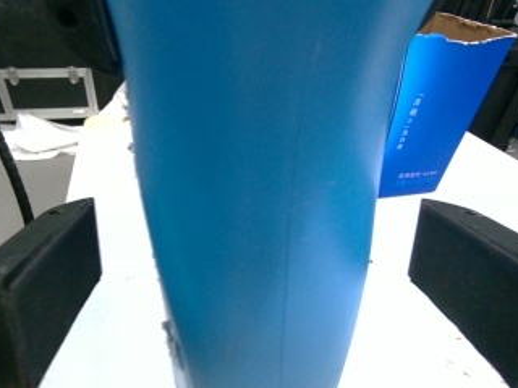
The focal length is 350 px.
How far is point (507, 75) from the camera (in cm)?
161.5
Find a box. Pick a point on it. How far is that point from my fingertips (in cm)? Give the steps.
Where the fingertips would meet: pixel (249, 214), depth ≈ 11.2 cm
Box: pixel (458, 47), depth ≈ 28.5 cm
Forward = object depth - fingertip depth = 28.5 - 11.2 = 17.3 cm
Right of the fingertips ≈ 18.5 cm
Down from the fingertips ≈ -12.6 cm
Total distance = √(forward² + right² + down²) = √(17.3² + 18.5² + (-12.6)²) = 28.3 cm
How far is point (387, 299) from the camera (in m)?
0.263
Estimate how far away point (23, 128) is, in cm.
171.1
